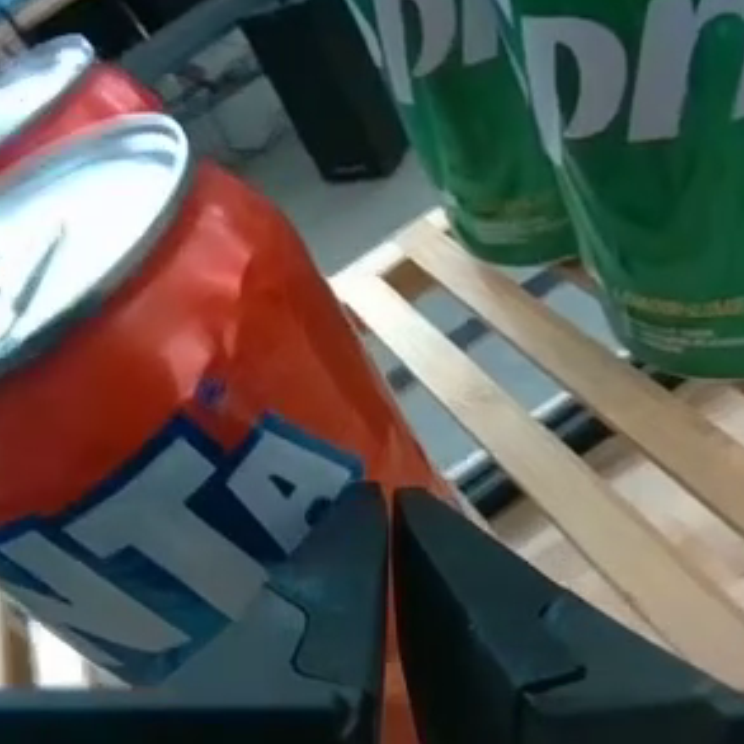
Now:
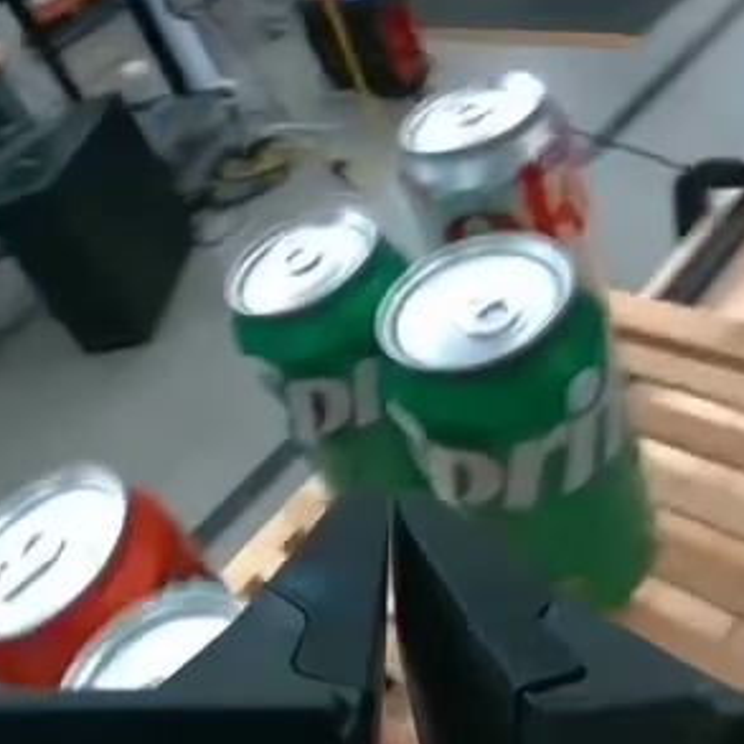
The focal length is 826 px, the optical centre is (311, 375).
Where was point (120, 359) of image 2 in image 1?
[360, 190]
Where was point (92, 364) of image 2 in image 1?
[332, 191]
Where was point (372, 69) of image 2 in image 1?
out of view
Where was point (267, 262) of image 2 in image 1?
out of view
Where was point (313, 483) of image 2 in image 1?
[432, 204]
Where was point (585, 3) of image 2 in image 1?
out of view
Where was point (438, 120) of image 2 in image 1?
out of view
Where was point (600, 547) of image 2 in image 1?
out of view
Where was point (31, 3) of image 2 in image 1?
out of view
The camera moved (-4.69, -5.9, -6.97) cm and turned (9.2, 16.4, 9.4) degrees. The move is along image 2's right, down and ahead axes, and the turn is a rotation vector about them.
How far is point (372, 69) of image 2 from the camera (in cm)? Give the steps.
In image 1: out of view, so can't triangulate
Estimated depth ≈ 301.3 cm
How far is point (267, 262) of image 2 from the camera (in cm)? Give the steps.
In image 1: out of view, so can't triangulate
Estimated depth ≈ 27.9 cm
